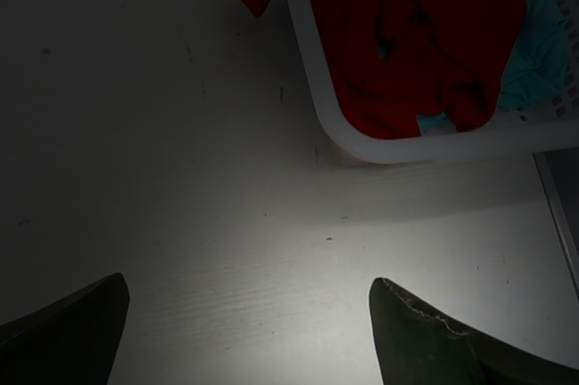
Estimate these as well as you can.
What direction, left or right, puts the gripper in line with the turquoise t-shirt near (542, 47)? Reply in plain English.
That's right.

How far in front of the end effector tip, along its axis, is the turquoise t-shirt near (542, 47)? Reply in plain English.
269 mm along the approach axis.

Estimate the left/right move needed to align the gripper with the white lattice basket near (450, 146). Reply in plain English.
109 mm right or so.

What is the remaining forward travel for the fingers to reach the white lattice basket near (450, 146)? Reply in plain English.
Around 118 mm to go.

